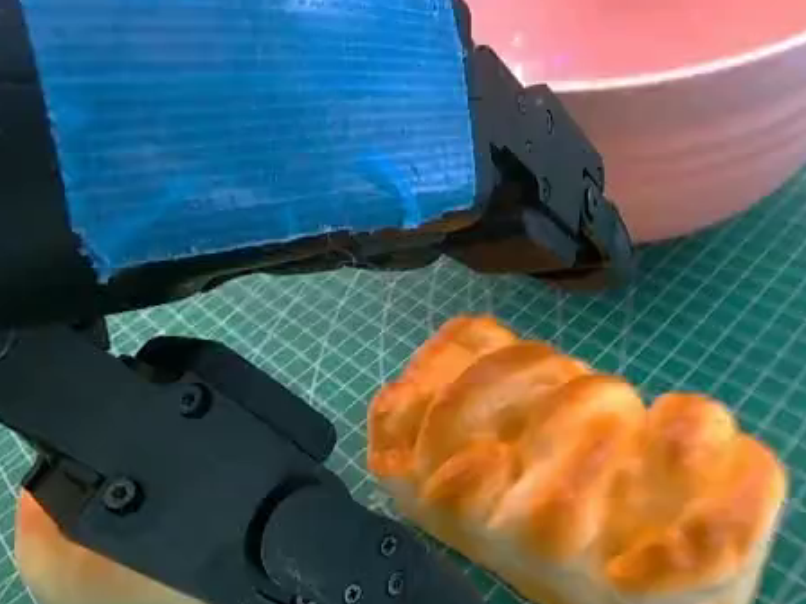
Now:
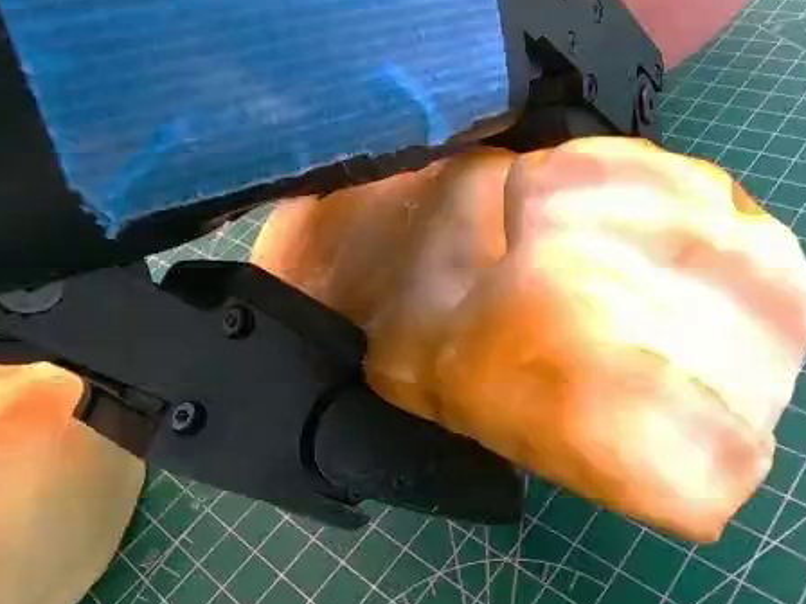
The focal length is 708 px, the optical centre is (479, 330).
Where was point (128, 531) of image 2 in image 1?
hidden
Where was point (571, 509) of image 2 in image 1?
hidden
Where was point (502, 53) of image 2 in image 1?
moved
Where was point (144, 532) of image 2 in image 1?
hidden
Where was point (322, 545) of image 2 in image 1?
hidden
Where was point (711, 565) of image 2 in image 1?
out of view
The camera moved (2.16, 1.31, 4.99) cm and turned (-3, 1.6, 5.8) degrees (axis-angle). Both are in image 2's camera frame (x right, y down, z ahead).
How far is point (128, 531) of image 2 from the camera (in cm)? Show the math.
Match in image 1: hidden, so can't triangulate
Depth ≈ 16.7 cm
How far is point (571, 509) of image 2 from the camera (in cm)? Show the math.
Match in image 1: hidden, so can't triangulate
Depth ≈ 14.1 cm
